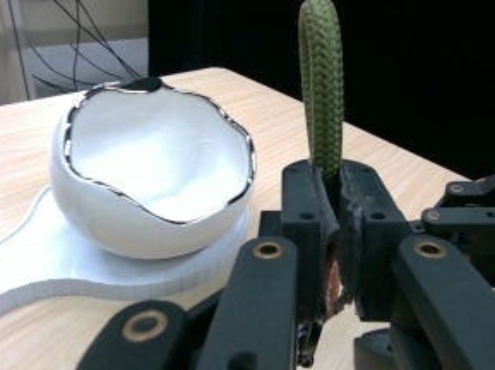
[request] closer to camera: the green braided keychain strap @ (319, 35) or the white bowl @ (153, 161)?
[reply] green braided keychain strap
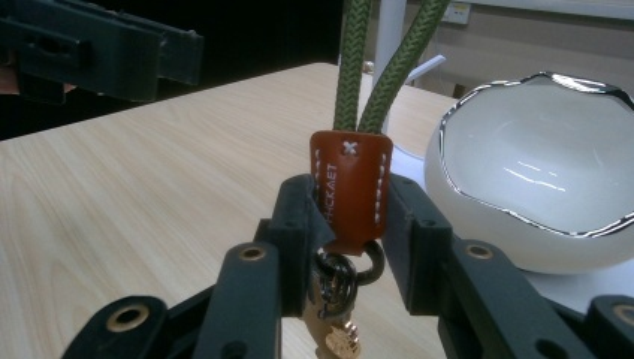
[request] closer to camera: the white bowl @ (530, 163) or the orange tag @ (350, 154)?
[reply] orange tag
